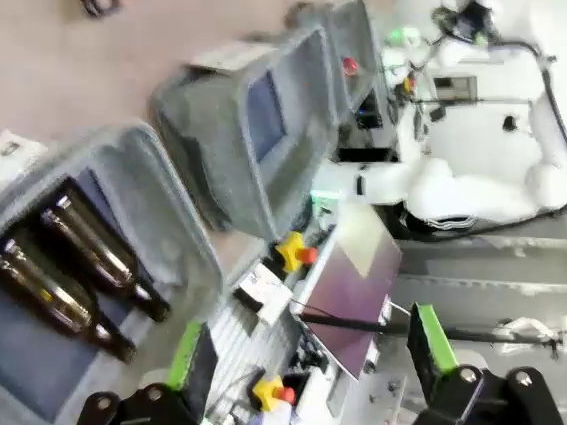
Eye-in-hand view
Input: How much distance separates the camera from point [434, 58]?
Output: 164.0 centimetres
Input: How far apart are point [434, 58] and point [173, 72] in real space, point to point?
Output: 165.3 centimetres
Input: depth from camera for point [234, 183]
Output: 39.6 centimetres
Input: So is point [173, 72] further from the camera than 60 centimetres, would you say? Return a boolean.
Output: False
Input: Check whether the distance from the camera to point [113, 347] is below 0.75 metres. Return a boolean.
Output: True
